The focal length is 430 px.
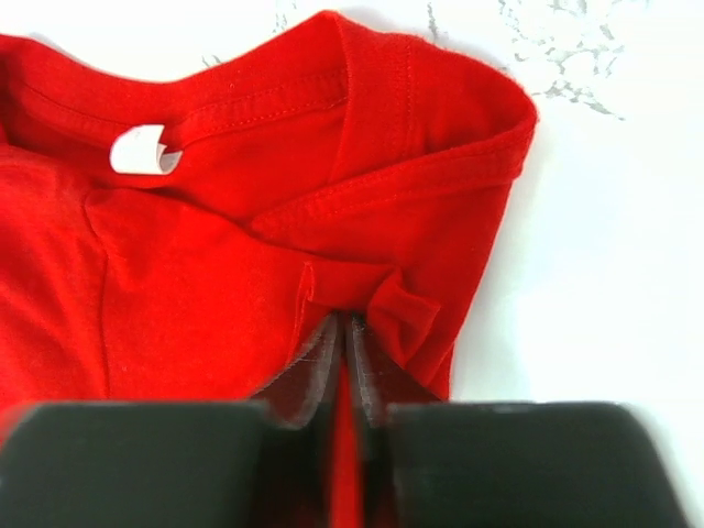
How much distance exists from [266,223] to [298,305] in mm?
31

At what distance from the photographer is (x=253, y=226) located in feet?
0.50

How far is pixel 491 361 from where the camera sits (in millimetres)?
145

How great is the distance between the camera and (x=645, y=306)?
0.13 metres

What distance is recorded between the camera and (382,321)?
0.477ft

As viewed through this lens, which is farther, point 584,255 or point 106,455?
point 584,255

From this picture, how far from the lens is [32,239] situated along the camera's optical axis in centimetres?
17.3

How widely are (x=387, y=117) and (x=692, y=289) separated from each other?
105mm

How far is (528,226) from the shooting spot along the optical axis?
0.14m

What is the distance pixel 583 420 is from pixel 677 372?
13.0 cm

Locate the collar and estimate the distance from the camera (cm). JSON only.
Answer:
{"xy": [276, 94], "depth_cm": 14.2}

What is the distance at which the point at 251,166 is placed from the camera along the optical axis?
0.15 meters

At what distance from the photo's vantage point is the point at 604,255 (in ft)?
0.43

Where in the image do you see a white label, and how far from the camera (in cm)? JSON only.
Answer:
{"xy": [138, 149], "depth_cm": 15.0}

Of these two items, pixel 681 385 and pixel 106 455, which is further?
pixel 681 385

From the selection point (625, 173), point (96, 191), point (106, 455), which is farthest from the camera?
point (96, 191)

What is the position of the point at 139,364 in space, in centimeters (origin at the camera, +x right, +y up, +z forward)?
(-8.5, -4.0, 17.1)

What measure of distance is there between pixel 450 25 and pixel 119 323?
16.2cm

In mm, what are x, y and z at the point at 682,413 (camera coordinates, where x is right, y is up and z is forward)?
(104, -46, 132)
